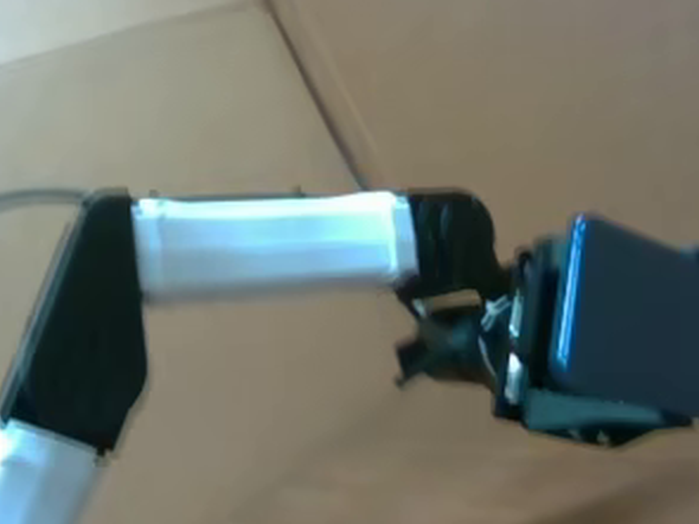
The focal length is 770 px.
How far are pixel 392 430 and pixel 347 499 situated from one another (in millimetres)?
181

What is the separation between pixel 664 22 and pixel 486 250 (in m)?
0.310

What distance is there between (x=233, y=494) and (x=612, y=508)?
0.577 metres

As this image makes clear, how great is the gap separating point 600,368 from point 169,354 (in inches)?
30.53

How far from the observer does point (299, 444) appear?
110.8cm

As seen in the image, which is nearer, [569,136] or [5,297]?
[569,136]

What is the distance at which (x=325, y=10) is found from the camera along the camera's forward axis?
3.379 ft

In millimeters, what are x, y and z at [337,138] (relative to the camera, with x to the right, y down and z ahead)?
(-20, -190, 1200)

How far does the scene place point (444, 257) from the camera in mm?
486

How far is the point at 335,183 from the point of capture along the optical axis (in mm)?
1210

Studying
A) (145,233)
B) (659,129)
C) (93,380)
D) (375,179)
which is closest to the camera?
(93,380)

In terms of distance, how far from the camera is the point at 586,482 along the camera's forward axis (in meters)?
0.676

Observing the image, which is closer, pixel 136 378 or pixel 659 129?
pixel 136 378

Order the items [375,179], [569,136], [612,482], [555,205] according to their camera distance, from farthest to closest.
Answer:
[375,179] > [555,205] > [569,136] > [612,482]

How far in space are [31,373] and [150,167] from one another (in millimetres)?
731

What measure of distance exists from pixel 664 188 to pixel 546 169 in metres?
0.139

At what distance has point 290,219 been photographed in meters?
0.452

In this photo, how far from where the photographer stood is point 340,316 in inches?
46.28

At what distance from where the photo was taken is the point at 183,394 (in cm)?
103.2

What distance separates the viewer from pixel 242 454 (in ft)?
3.480

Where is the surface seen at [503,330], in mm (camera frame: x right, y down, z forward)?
(86, 39, 442)

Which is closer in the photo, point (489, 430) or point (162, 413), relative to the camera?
point (489, 430)

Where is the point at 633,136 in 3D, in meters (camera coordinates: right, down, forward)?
(0.264, -0.117, 0.741)
